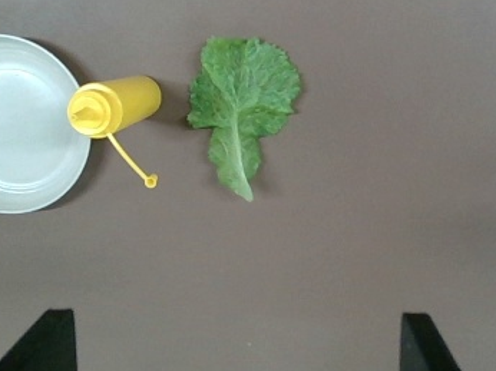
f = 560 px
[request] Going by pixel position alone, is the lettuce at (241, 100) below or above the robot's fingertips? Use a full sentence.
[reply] In the picture, the lettuce at (241, 100) is above the robot's fingertips.
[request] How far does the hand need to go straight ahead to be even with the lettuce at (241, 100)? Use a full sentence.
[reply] The axial distance from the jaws to the lettuce at (241, 100) is 42.6 cm.
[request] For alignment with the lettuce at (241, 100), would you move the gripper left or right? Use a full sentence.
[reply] Relative to the end effector, the lettuce at (241, 100) falls on the left.
